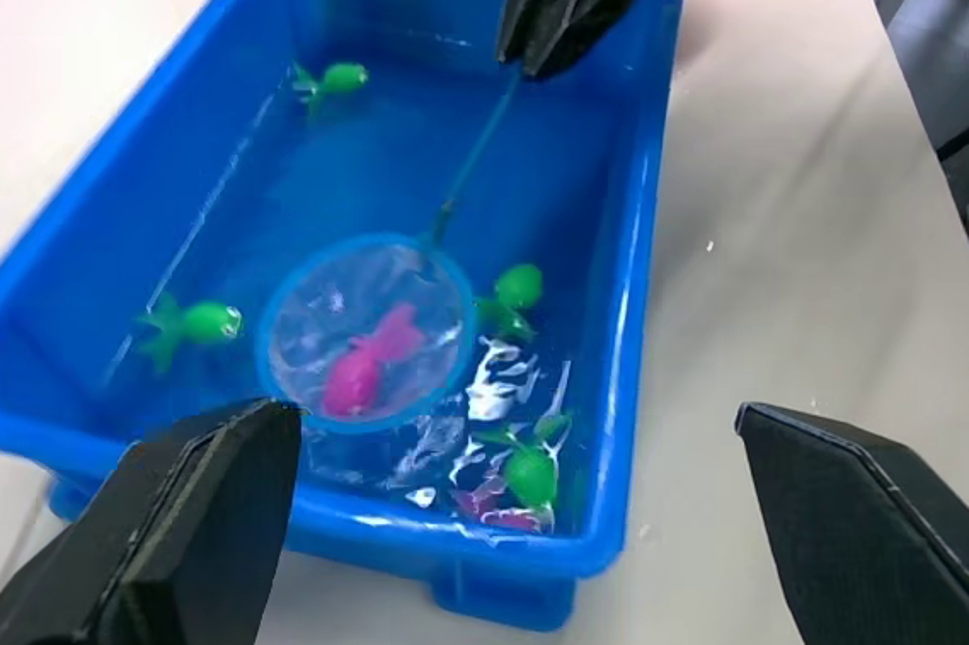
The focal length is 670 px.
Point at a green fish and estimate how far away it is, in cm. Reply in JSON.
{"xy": [205, 324], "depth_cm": 23.7}
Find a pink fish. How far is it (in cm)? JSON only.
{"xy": [365, 358], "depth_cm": 21.6}
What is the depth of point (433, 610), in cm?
21.8
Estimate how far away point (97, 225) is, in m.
0.209
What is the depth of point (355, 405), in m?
0.210
